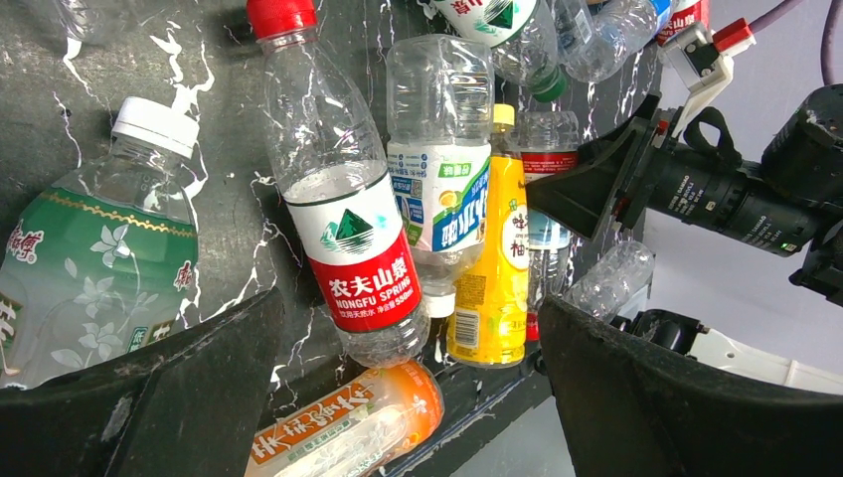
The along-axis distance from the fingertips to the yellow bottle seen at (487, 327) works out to 8.8 cm.
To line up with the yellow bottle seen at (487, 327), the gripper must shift right.
